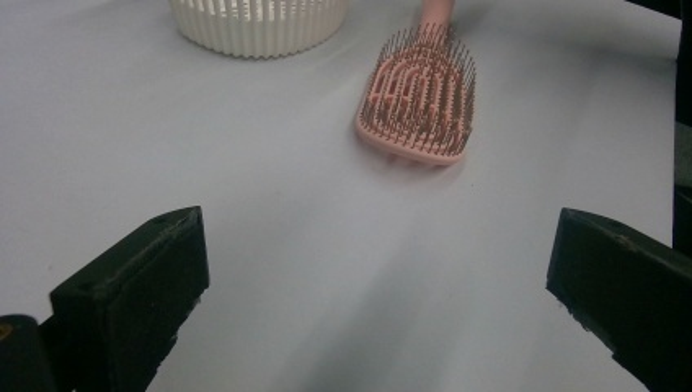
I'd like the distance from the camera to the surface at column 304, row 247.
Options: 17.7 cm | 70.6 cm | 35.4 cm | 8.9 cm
17.7 cm

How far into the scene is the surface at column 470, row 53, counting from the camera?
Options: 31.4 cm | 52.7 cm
31.4 cm

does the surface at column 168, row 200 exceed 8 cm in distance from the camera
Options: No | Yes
Yes

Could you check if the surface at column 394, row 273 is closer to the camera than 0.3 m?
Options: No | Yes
Yes

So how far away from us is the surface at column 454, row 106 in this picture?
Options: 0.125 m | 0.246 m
0.246 m

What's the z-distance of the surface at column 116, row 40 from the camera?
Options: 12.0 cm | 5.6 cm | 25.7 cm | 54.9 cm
25.7 cm

